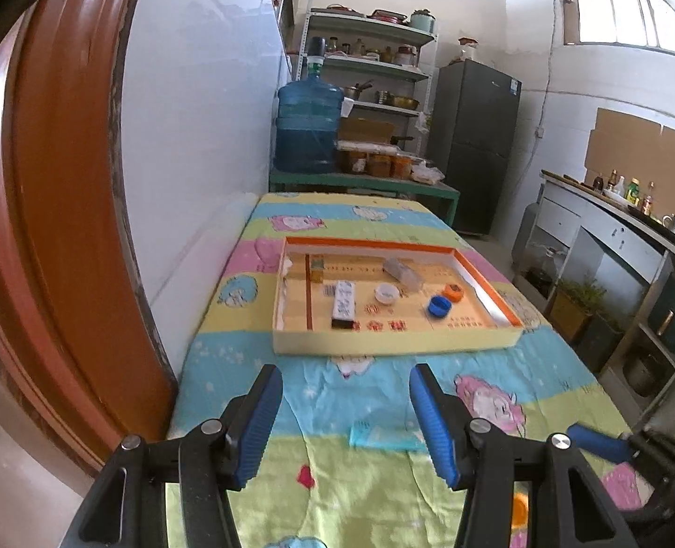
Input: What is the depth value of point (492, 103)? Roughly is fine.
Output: About 67 inches from the camera.
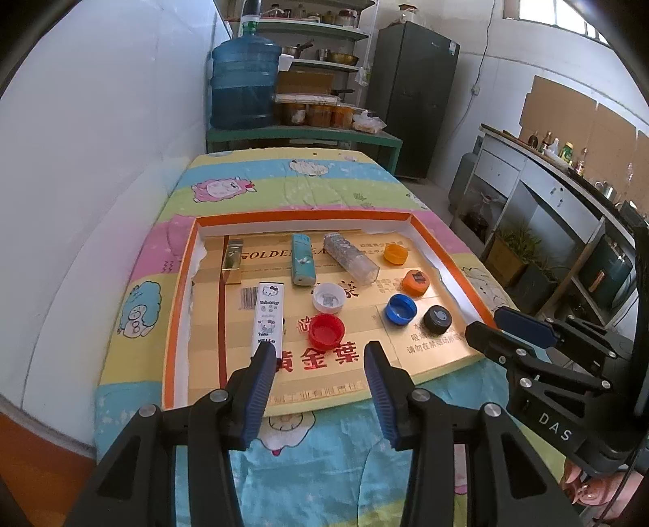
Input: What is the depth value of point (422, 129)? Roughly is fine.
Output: About 68 inches from the camera.
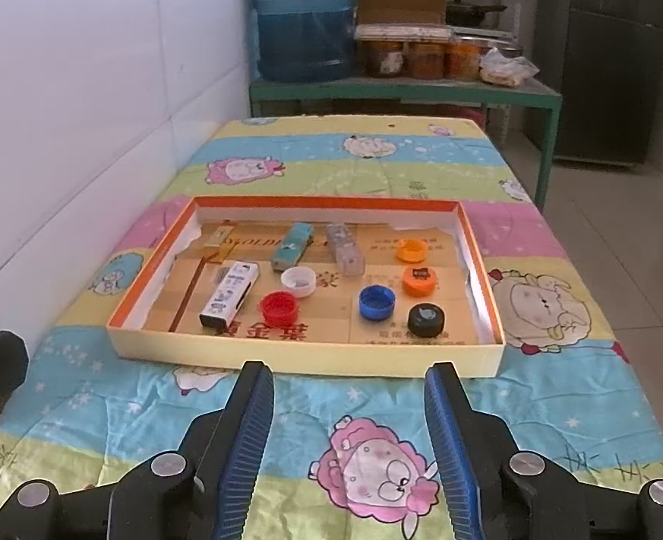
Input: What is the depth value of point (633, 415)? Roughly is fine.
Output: About 11 inches from the camera.
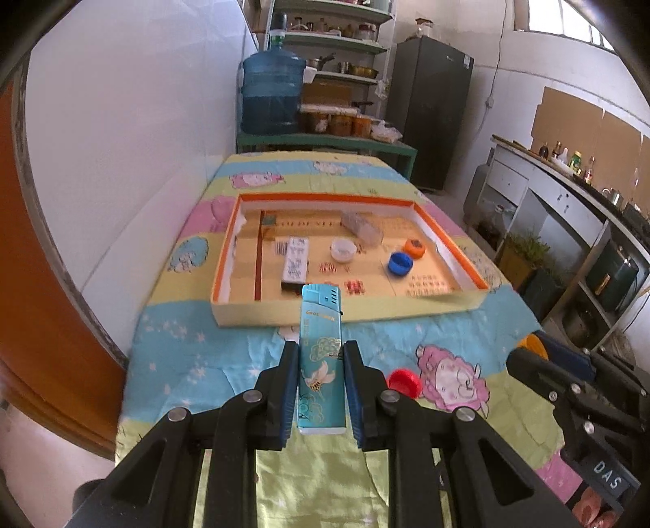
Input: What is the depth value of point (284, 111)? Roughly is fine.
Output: About 34 inches from the camera.
